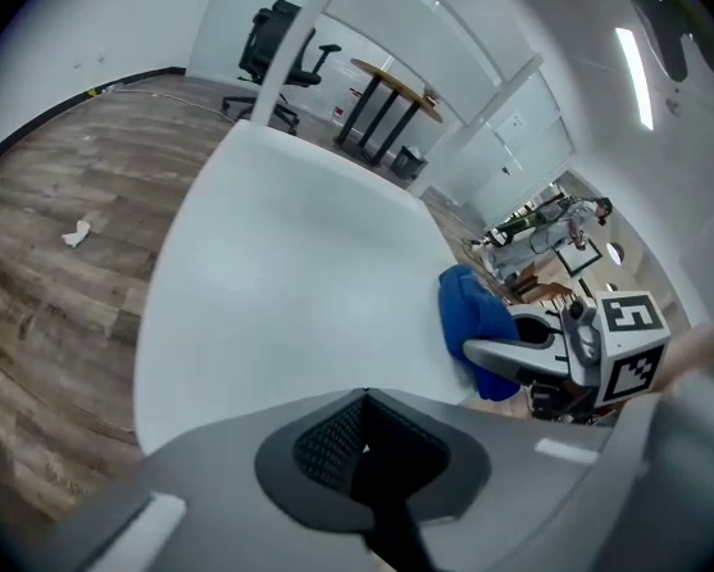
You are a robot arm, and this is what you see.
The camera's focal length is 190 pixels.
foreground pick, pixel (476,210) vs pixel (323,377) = pixel (323,377)
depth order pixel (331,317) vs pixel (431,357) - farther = pixel (431,357)
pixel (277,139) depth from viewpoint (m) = 0.23
